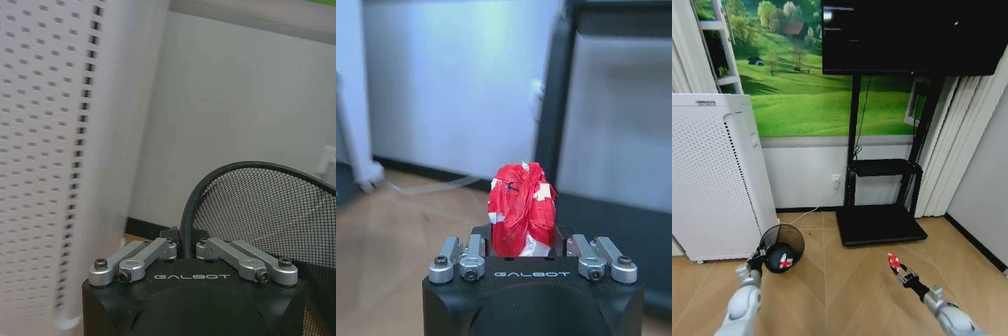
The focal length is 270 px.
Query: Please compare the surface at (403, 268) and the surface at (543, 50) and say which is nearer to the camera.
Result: the surface at (403, 268)
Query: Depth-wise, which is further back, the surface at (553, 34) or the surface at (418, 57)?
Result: the surface at (418, 57)
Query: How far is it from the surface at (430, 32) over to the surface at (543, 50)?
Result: 44.4cm
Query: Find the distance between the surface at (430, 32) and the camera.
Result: 103.0cm
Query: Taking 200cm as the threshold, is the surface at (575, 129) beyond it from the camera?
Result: nope
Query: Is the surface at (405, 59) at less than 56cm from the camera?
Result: nope
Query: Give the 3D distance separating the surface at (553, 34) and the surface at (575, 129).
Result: 35.9cm
